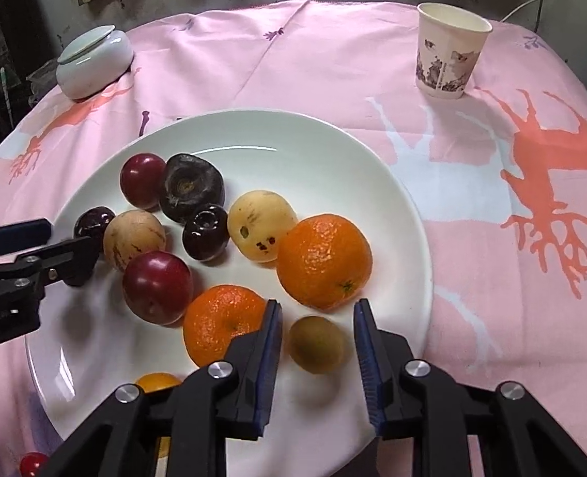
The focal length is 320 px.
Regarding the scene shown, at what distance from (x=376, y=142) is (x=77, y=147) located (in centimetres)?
32.6

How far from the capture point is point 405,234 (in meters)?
0.16

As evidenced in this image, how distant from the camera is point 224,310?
13.5 cm

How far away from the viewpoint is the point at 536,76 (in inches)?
10.32

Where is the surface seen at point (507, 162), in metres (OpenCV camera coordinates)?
(0.165, -0.059, 0.200)

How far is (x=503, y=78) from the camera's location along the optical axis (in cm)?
26.7

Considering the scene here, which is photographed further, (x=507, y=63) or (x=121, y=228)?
(x=507, y=63)

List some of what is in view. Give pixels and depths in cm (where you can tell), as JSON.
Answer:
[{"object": "small brownish-green fruit", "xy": [317, 343], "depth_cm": 13.6}, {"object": "small orange fruit", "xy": [157, 381], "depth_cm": 13.3}, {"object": "upright paper cup", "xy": [450, 51], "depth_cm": 21.6}, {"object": "small red fruit", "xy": [33, 464]}]

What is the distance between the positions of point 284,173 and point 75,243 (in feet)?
0.46

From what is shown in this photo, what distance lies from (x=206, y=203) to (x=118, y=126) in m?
0.22

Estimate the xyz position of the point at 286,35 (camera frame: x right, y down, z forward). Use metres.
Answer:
(-0.015, -0.271, 0.365)

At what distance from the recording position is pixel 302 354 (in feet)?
0.45

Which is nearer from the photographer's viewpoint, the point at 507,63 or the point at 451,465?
the point at 451,465

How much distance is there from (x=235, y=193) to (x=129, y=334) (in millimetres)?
118

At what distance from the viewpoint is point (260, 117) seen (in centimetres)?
22.4

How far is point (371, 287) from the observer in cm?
16.3

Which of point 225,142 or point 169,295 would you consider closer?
point 169,295

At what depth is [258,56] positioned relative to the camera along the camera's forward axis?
0.34 meters
